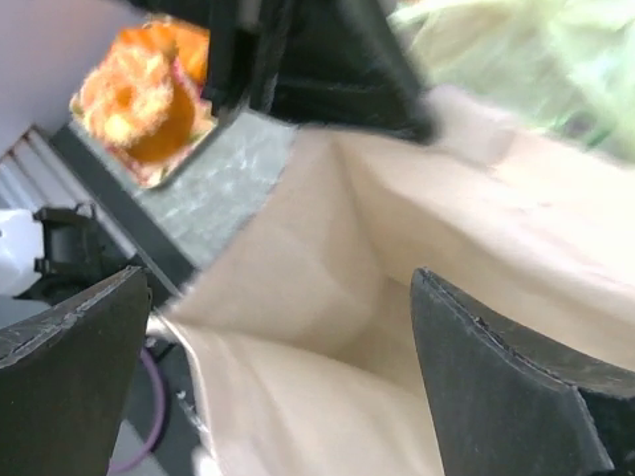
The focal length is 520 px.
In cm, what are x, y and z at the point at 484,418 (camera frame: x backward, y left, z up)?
(-9.2, -2.9, -3.1)

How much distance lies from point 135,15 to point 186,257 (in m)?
0.377

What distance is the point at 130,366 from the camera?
0.133 meters

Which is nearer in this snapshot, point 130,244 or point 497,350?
point 497,350

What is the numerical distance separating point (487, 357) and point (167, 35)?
2.196 feet

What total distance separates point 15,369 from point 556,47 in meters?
0.433

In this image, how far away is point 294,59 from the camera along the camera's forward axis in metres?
0.220

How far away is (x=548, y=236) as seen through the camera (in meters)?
0.232

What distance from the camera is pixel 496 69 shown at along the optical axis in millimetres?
465

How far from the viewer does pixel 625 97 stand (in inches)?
15.18

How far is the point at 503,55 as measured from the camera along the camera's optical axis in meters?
0.452

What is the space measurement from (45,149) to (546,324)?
663 millimetres

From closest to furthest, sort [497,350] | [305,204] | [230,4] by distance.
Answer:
[497,350]
[230,4]
[305,204]

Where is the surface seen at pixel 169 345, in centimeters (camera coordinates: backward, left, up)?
(-54.7, 15.7, -11.3)

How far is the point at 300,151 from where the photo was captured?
267mm

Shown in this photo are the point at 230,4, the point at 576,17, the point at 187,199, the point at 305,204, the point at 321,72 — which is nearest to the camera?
the point at 230,4

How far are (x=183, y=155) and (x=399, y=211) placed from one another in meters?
0.395

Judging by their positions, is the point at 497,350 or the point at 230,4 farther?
the point at 230,4

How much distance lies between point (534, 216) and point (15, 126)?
706 mm

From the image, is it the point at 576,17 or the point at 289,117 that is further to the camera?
the point at 576,17

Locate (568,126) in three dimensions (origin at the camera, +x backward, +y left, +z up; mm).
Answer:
(-441, -210, 94)

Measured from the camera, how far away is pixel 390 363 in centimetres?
46.2

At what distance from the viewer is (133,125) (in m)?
0.561
